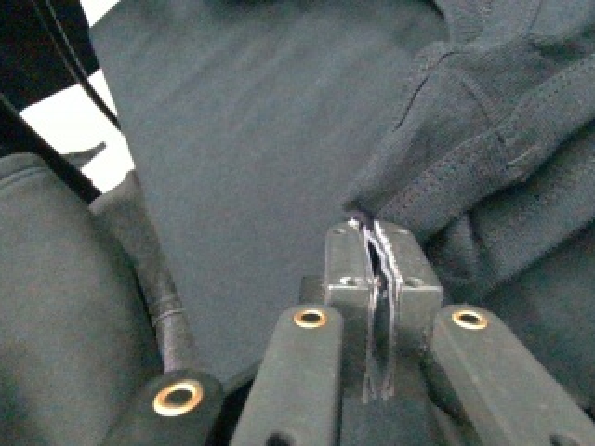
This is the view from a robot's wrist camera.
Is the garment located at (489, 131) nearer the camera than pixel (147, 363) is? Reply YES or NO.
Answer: YES
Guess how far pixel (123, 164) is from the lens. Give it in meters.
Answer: 1.152 m
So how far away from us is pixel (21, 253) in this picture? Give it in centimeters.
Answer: 23.1 cm
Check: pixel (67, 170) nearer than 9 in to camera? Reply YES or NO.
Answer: NO
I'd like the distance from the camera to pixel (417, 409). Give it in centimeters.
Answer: 11.6 cm
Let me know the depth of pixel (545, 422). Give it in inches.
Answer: 1.7 in
